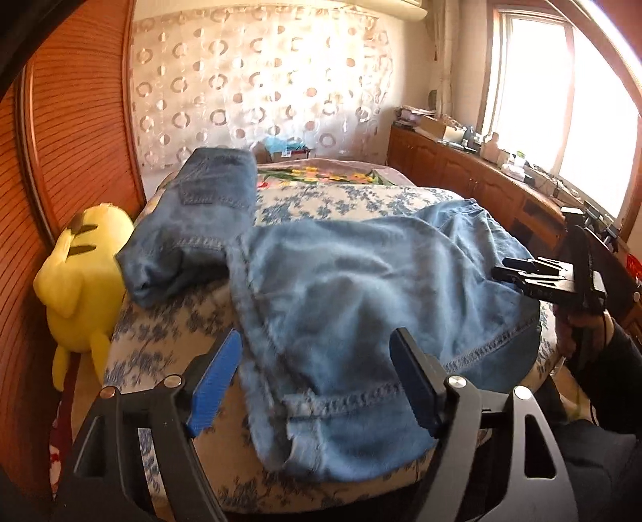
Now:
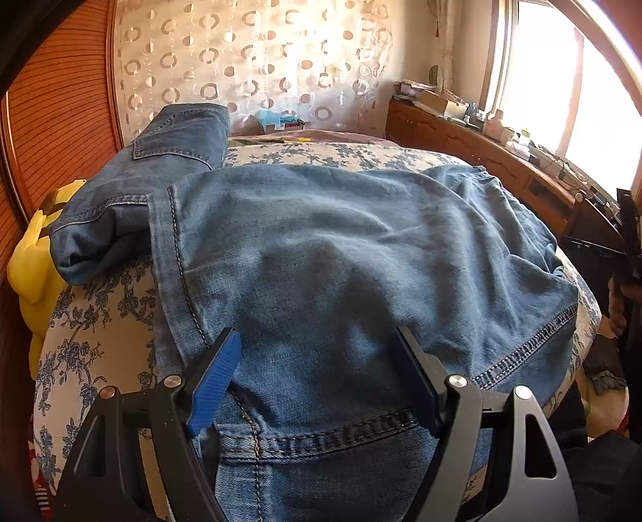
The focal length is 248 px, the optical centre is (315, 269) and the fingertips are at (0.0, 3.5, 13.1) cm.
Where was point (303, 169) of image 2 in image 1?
[327, 223]
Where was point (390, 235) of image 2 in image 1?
[390, 272]
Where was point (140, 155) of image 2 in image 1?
[190, 200]
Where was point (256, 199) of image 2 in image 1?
[298, 248]
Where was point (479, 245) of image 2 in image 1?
[457, 275]
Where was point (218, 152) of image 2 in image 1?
[253, 199]
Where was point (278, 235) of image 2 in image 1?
[315, 274]
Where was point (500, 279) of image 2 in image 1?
[470, 300]
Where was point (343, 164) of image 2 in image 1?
[353, 207]
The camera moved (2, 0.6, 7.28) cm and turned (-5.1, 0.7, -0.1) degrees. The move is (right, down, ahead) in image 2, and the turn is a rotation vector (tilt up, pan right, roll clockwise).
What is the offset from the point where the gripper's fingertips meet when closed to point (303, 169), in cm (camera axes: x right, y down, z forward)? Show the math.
In image 1: (327, 223)
Lens distortion: too large to triangulate
Depth ~ 17.8 cm
Right of the camera ~ -0.9 cm
Down from the camera ~ -7.6 cm
From the fingertips = (right, down, depth) - fingertips = (-0.9, -7.6, 17.8) - (0.0, 3.5, 13.1) = (-0.9, -11.1, 4.7) cm
Between the fingers? no
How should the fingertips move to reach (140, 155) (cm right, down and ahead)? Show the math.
In image 1: (190, 200)
Lens distortion: too large to triangulate
Depth ~ 18.1 cm
Right of the camera ~ -17.4 cm
Down from the camera ~ -11.3 cm
From the fingertips = (right, down, depth) - fingertips = (-17.4, -11.3, 18.1) - (0.0, 3.5, 13.1) = (-17.4, -14.8, 5.0) cm
Between the fingers? no
